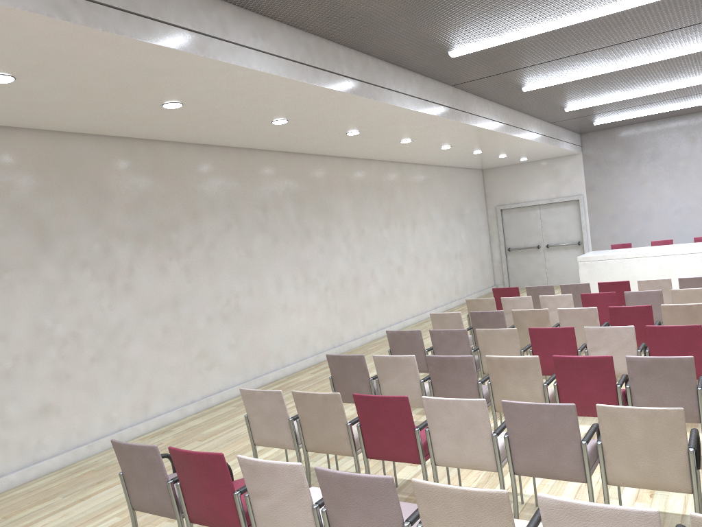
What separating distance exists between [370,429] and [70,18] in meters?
3.32

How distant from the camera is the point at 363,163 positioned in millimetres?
11938

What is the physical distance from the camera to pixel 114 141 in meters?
7.15

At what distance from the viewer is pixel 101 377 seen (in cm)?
677

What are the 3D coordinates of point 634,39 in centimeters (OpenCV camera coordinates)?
(347, -275, 744)

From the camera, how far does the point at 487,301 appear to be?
8.92 m

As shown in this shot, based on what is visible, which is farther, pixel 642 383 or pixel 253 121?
pixel 253 121

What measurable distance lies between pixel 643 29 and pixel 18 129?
6.96m

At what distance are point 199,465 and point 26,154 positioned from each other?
14.2 feet

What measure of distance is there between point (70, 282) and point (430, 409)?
14.5ft

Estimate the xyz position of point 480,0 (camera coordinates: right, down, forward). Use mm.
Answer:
(1180, -2393, 5522)

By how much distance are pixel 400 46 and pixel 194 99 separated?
2.31 meters

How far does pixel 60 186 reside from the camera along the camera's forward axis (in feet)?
21.5

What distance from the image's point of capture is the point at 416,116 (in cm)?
813

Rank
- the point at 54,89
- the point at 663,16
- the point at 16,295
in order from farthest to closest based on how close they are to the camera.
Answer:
1. the point at 663,16
2. the point at 16,295
3. the point at 54,89

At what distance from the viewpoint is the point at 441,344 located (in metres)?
6.69

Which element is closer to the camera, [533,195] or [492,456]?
[492,456]

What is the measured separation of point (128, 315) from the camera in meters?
7.13

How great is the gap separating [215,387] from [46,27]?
5447 mm

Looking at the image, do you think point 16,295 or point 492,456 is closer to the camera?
point 492,456

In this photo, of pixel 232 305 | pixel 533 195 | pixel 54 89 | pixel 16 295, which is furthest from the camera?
pixel 533 195

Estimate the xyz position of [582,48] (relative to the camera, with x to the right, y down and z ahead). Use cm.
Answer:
(288, -268, 757)

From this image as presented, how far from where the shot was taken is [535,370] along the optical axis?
490 centimetres
